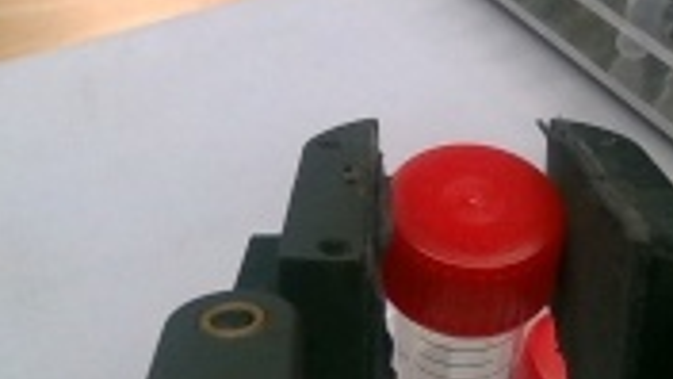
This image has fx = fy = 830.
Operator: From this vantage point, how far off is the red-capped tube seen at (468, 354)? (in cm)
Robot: 10.2
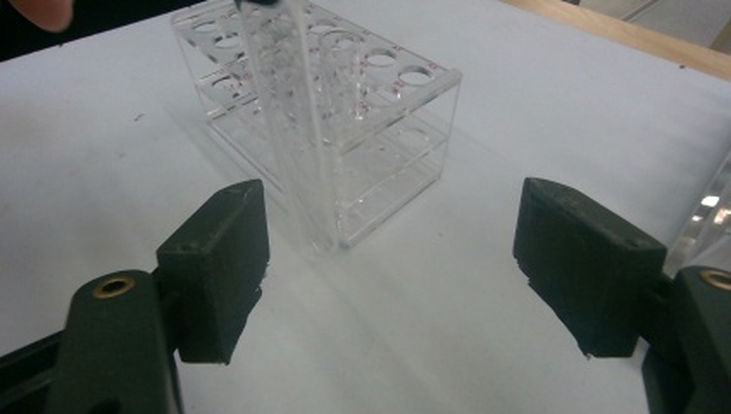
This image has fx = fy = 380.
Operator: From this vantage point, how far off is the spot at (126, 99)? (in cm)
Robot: 29.0
